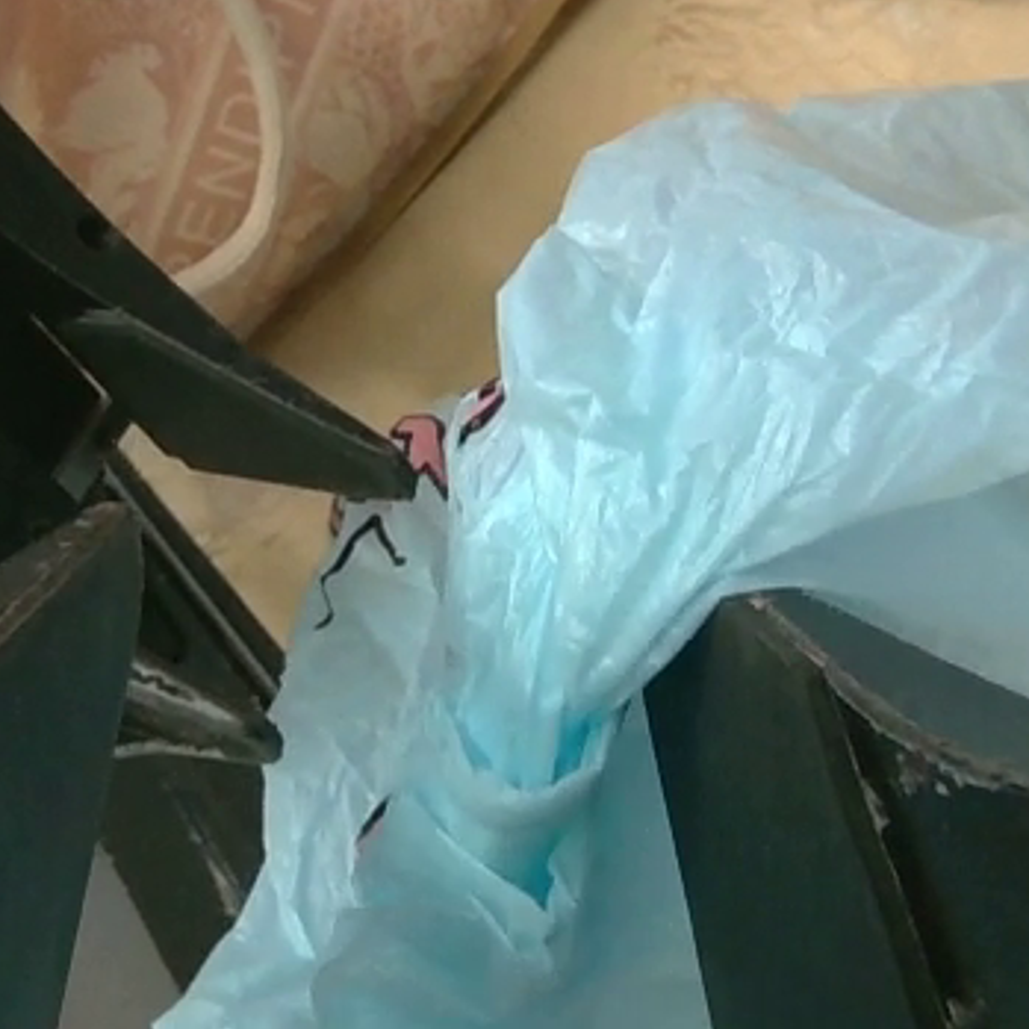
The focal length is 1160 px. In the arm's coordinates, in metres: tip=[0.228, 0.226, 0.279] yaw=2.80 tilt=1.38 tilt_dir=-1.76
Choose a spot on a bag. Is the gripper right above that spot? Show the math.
Bag: at (605, 656)
Going straight down, the gripper lands at: (954, 743)
Offset right in the image ≈ 0.035 m (measured in the arm's xy plane; from this camera angle, the point appears left of the landing spot)
Offset up in the image ≈ -0.024 m (measured in the arm's xy plane; from this camera angle, the point appears above the landing spot)
Image right, in the arm's axes = (cos(yaw), sin(yaw)) = (cos(2.80), sin(2.80)) = (-0.942, 0.335)
Image up, in the arm's axes = (-sin(yaw), cos(yaw)) = (-0.335, -0.942)
Move = offset right * image right + offset up * image up = 0.035 * (-0.942, 0.335) + (-0.024) * (-0.335, -0.942) = (-0.025, 0.034) m
New position = tip + move = (0.228, 0.226) + (-0.025, 0.034) = (0.203, 0.260) m
Distance to move = sqrt((-0.025)^2 + 0.034^2) = 0.042 m
Lined up (within 0.02 m)? 0.042 >= 0.02, so no
